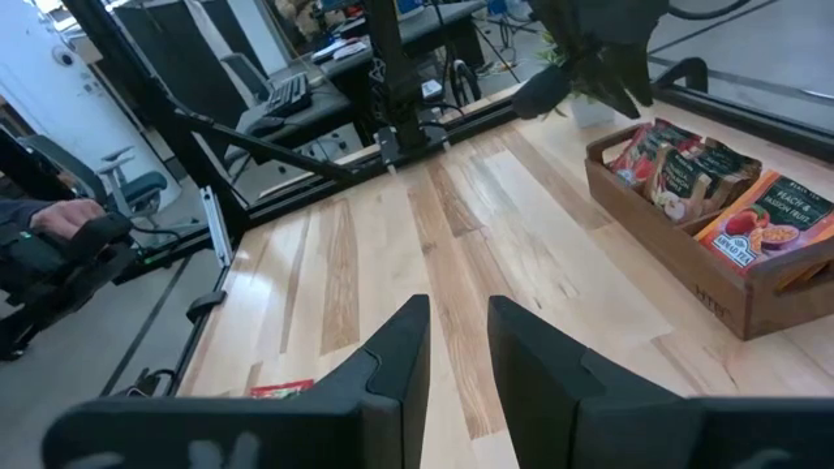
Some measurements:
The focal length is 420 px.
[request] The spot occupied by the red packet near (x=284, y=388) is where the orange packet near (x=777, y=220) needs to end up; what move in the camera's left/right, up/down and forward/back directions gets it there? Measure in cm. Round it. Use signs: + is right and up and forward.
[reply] -38, -16, +13
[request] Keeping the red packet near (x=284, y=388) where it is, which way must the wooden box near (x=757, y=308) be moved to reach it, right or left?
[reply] left
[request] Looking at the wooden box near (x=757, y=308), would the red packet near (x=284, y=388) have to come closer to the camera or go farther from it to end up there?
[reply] closer
